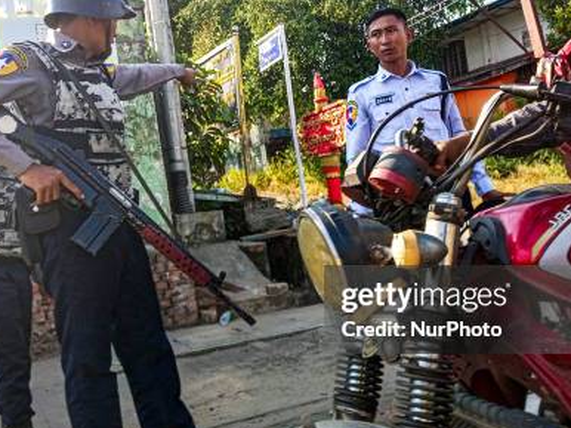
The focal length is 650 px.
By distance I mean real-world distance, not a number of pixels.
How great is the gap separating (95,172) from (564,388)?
1.62 metres

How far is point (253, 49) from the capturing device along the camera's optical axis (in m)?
16.4

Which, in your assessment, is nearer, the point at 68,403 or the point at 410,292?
the point at 410,292

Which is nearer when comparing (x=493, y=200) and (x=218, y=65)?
(x=493, y=200)

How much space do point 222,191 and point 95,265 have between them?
21.6ft

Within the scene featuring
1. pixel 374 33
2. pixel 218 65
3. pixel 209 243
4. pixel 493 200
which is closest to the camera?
pixel 493 200

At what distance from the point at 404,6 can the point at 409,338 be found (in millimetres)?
17037

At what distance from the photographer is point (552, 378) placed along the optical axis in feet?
4.52

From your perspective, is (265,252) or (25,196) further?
(265,252)

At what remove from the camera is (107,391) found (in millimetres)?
2152

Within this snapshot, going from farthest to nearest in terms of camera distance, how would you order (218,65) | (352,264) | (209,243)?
(218,65), (209,243), (352,264)

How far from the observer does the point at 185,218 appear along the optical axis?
6223 millimetres

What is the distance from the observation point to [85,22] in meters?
2.31

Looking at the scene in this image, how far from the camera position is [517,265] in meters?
1.39

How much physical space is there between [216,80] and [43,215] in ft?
22.0

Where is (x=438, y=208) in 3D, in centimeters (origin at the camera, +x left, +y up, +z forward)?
(-30, 1, 132)

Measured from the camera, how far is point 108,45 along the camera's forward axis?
2441 mm

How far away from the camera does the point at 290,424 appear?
3.26 metres

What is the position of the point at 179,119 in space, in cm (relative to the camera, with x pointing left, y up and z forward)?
(105, 94, 636)

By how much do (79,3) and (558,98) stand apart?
1.67m

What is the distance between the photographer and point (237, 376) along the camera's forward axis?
13.5ft

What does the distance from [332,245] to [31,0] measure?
526cm

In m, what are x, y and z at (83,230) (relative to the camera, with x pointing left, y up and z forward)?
(0.68, -0.05, 2.14)
